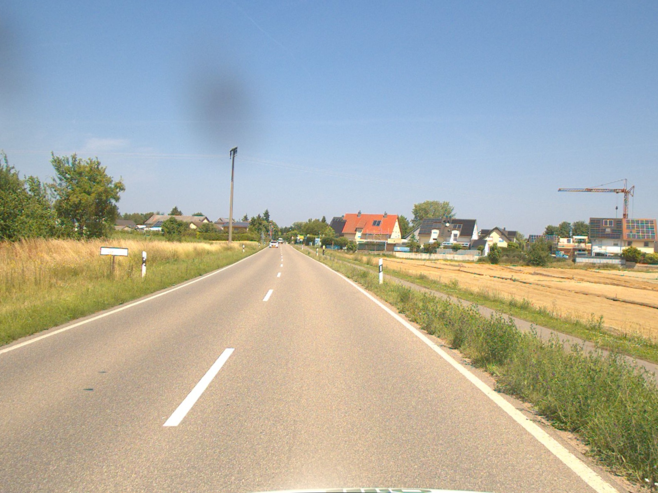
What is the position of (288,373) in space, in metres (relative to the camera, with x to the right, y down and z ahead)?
(-0.48, 1.42, 7.77)

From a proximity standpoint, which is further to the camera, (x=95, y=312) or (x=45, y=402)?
(x=95, y=312)

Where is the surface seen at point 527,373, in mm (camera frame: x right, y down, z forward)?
(2160, 1322, 7196)

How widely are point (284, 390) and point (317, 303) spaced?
1018 centimetres

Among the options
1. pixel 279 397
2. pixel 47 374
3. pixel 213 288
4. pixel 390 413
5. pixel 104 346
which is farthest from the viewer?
pixel 213 288

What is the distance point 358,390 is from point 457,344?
3.67m

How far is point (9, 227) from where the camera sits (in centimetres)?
3197

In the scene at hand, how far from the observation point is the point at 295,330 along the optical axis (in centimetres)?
1171

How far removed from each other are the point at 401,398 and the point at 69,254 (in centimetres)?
2461

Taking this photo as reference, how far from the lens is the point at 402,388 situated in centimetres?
710

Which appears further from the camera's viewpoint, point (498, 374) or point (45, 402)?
point (498, 374)

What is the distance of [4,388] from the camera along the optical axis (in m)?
6.93

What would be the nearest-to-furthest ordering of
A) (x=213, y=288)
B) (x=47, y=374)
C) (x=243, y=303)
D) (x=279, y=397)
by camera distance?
(x=279, y=397)
(x=47, y=374)
(x=243, y=303)
(x=213, y=288)

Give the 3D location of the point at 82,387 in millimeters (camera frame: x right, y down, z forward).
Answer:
(-2551, 1392, 6931)

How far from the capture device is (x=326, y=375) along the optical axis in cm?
767

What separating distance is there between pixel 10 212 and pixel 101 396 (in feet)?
95.5

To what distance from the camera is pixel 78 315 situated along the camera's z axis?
12.9 m

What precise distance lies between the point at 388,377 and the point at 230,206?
2868 inches

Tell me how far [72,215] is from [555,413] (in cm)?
4031

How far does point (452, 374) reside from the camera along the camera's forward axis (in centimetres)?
786

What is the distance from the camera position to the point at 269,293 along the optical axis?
19.5 m

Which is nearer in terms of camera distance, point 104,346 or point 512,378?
point 512,378

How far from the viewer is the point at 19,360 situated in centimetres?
838
